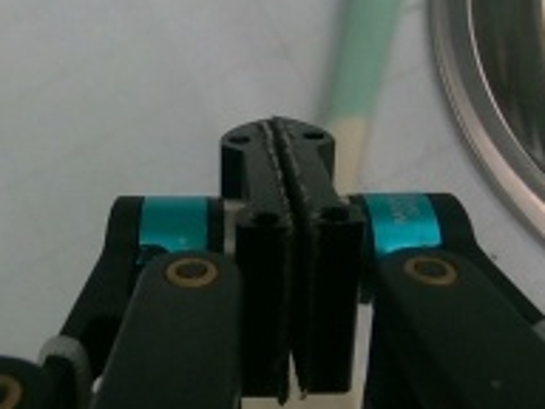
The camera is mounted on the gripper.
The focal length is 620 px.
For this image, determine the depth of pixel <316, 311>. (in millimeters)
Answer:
76
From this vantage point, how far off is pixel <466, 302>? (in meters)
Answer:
0.065
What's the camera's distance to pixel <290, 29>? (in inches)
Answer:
5.8
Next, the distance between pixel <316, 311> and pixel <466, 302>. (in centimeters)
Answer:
1.8
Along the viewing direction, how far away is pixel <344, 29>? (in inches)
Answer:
5.7
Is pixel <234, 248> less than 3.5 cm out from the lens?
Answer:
No.
